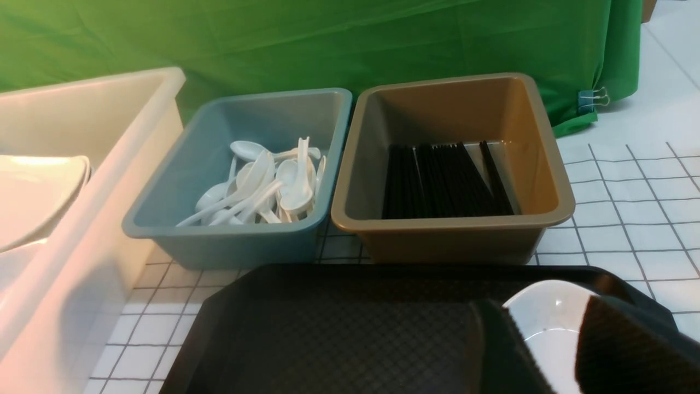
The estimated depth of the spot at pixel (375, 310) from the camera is 51 centimeters.
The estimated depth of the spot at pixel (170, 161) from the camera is 62 centimeters.
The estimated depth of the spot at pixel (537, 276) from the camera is 50 centimeters.
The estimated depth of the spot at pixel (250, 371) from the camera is 47 centimeters.
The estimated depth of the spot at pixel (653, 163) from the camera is 62 centimeters.
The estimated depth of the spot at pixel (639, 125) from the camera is 69 centimeters.
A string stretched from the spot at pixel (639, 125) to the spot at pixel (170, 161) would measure 63 centimeters.
